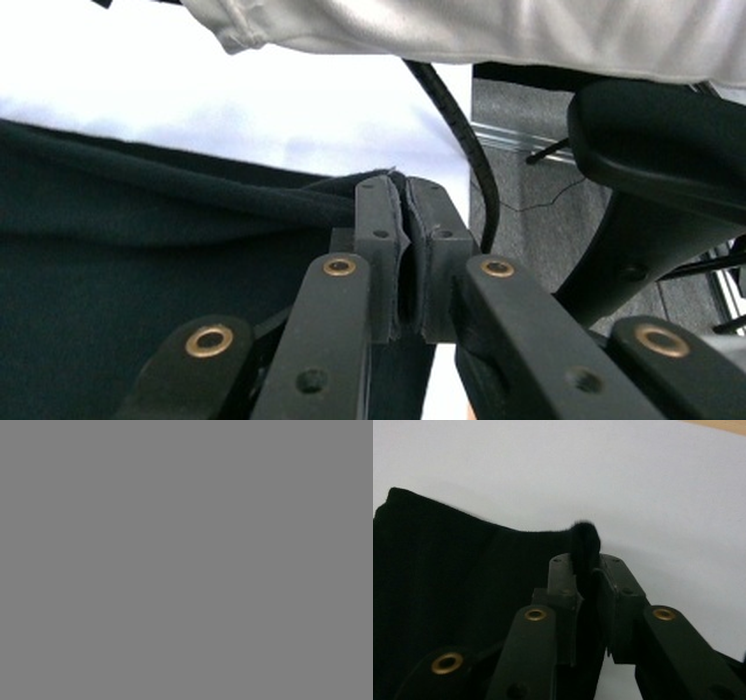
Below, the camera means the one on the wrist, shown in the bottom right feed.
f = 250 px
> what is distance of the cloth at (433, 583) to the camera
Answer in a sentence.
The estimated depth of the cloth at (433, 583) from the camera is 6.4 inches.
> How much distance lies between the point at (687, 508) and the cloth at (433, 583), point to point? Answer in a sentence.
The vector from the point at (687, 508) to the cloth at (433, 583) has a length of 7.2 inches.
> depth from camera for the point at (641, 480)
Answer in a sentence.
Along the camera's viewing axis, the point at (641, 480) is 7.7 inches out.
